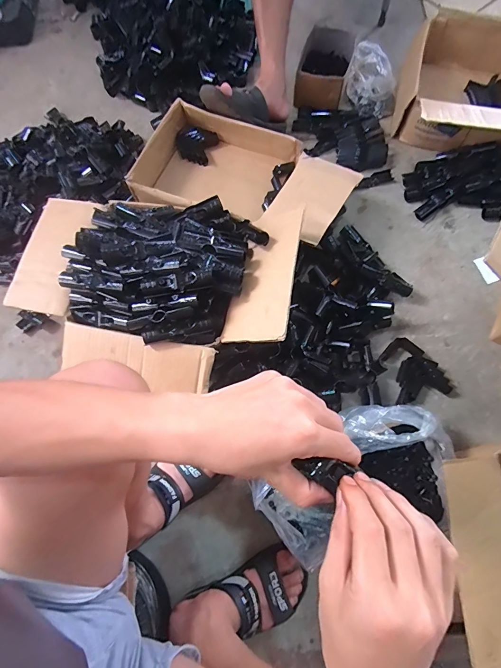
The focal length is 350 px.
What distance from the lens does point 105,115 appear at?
40.08 inches

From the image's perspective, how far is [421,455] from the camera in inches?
26.08

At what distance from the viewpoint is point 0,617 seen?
0.28m

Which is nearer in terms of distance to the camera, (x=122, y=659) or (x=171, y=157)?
(x=122, y=659)

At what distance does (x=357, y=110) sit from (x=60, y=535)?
1155mm

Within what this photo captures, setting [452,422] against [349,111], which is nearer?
[452,422]

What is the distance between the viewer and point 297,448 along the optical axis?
253mm

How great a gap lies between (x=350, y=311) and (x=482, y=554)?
45.3 cm

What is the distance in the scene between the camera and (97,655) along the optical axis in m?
0.41

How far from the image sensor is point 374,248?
33.85 inches

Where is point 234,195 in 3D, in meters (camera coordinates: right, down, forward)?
(-0.042, -0.359, 0.915)

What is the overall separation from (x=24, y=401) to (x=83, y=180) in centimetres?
76.1

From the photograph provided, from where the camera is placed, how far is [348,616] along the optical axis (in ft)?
0.72

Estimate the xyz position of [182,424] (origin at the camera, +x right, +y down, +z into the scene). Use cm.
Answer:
(-5.2, 6.8, 26.8)

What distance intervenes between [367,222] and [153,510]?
792mm

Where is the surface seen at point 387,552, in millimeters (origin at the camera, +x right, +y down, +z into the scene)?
(88, 141, 228)

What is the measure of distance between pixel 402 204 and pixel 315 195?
309 mm

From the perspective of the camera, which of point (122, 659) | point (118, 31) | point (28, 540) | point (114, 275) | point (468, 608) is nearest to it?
point (28, 540)

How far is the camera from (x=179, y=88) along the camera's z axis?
1.02m

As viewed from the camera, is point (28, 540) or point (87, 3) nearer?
point (28, 540)

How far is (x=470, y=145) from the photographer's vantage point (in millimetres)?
886

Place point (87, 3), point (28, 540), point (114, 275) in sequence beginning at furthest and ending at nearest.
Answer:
point (87, 3)
point (114, 275)
point (28, 540)

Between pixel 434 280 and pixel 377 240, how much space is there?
0.16 metres
